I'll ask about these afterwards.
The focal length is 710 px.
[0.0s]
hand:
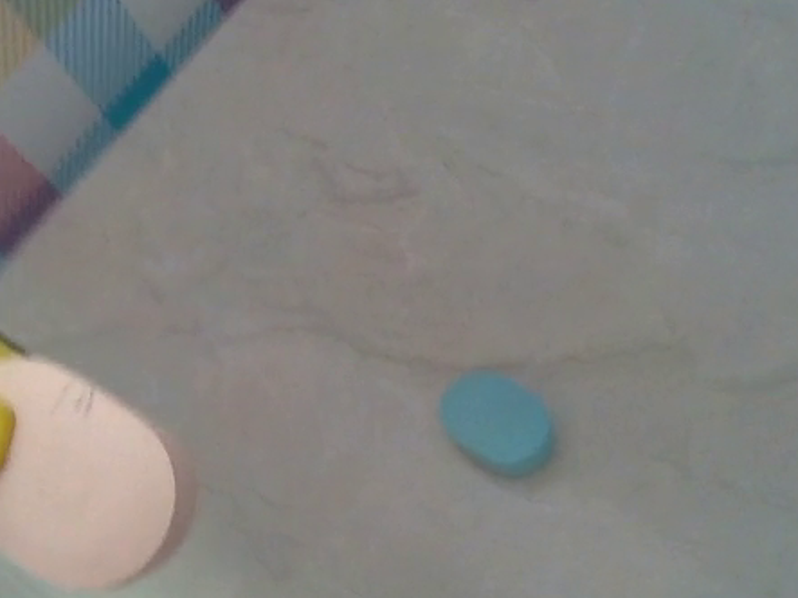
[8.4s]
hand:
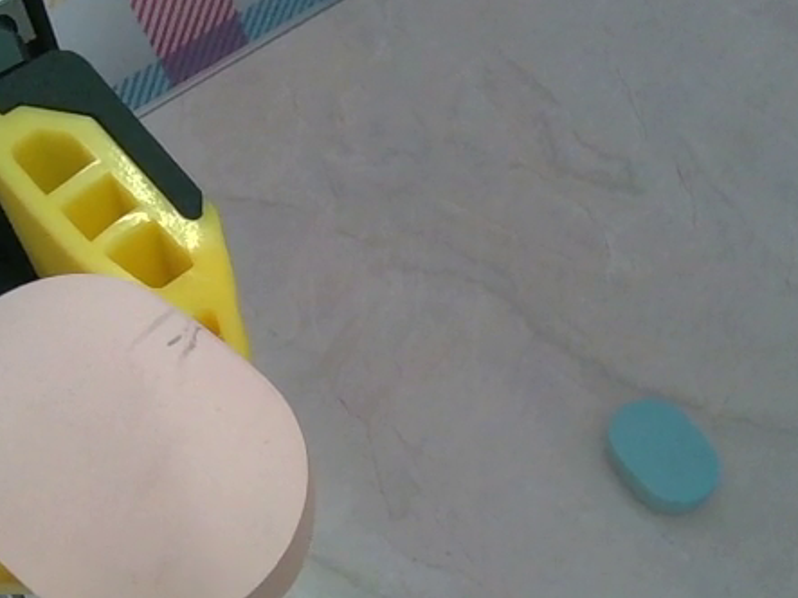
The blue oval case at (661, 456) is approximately 2.4 inches in width.
